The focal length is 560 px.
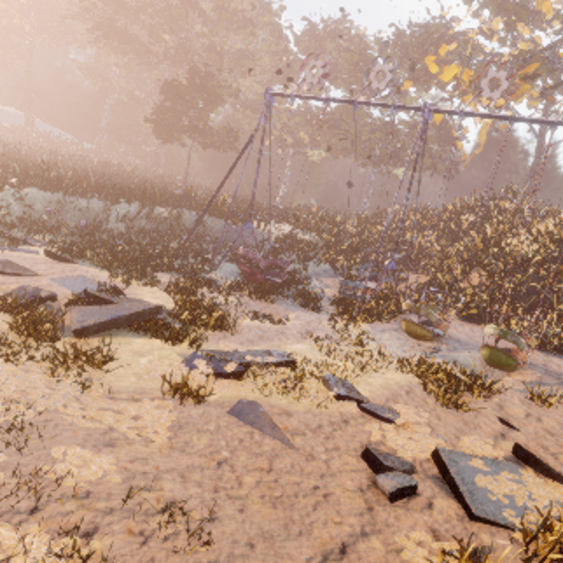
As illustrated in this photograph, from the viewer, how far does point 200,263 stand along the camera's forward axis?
2011cm

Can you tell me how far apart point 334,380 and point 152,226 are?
58.9 feet

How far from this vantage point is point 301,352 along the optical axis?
12.0 m

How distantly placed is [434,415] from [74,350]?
6.20 metres

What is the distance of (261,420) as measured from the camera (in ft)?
26.3

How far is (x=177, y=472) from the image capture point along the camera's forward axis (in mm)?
6142

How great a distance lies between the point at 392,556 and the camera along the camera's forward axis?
540 cm

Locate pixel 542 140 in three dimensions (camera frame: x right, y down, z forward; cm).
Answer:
(2276, -1190, 4892)

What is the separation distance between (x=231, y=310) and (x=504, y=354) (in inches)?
280

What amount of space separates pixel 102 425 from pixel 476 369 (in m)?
10.5

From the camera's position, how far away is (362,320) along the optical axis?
1565cm

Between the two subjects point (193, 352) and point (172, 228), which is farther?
point (172, 228)

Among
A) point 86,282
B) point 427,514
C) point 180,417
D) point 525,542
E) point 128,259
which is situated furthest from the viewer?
point 128,259

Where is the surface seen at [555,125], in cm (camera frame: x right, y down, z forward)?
(677, -377, 1392)

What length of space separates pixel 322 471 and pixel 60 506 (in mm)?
3255

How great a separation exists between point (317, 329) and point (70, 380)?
24.1 ft

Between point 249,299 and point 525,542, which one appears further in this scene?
point 249,299

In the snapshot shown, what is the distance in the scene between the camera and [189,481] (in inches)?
237

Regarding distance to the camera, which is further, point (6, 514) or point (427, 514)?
point (427, 514)

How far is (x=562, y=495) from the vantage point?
7270 mm

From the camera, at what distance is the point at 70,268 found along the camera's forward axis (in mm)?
16009

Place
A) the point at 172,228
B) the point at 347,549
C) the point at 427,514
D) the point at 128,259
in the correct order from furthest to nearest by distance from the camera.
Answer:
the point at 172,228, the point at 128,259, the point at 427,514, the point at 347,549

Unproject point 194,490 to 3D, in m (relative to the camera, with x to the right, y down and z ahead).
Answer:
(-0.92, 2.25, 5.81)
